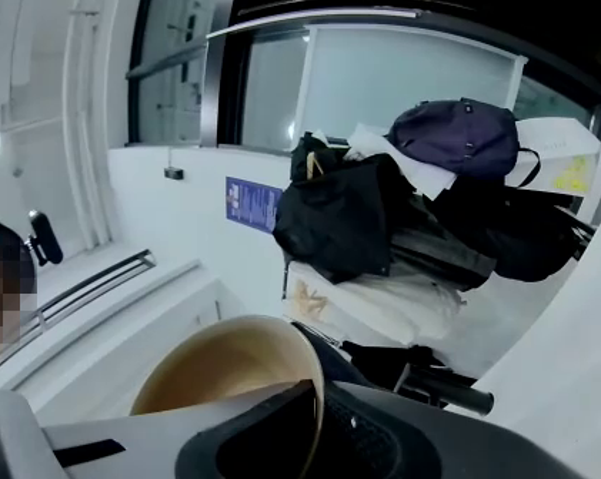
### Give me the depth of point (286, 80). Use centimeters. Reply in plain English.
Its depth is about 141 centimetres.

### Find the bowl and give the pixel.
(221, 359)

